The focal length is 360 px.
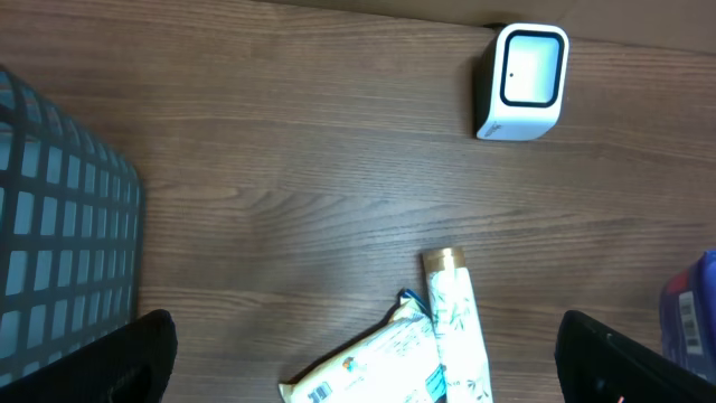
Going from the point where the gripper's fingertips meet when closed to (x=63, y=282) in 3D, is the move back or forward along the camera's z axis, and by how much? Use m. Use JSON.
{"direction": "forward", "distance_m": 0.181}

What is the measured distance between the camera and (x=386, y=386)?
39.1 cm

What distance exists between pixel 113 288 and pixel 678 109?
758 millimetres

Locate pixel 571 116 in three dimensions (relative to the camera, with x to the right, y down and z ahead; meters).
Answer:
(0.295, -0.119, 0.504)

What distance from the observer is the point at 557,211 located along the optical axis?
48.4 centimetres

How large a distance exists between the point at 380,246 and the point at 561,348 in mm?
366

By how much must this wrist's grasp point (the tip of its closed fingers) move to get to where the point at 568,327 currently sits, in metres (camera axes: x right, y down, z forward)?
(0.052, -0.003, -0.008)

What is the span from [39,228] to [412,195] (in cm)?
36.4

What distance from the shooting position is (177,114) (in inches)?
17.80

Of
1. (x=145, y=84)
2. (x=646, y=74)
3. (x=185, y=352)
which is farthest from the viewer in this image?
(x=646, y=74)

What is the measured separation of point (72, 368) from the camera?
0.209ft

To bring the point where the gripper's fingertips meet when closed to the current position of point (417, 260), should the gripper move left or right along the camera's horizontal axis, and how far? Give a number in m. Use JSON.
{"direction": "right", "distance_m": 0.074}

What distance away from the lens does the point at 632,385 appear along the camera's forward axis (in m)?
0.07

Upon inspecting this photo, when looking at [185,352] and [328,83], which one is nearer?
[185,352]

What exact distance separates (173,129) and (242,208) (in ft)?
0.43

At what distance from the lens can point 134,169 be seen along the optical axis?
1.360ft

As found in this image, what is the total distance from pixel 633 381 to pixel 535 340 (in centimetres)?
45.1

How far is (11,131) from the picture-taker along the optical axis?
0.745 ft

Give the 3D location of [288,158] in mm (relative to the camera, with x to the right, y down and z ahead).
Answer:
(-91, -55, 459)

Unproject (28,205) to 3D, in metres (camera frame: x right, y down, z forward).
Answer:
(-0.221, 0.002, 0.240)

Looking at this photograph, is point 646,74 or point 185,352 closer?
point 185,352

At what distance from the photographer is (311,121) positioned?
468 millimetres

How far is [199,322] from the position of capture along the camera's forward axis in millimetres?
423

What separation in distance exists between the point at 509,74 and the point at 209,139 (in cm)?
36.9

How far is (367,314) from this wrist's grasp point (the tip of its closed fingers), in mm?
363

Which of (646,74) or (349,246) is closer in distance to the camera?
(349,246)

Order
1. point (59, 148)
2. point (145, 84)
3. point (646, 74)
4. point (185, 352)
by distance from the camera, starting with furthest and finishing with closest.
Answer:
point (646, 74) → point (145, 84) → point (185, 352) → point (59, 148)
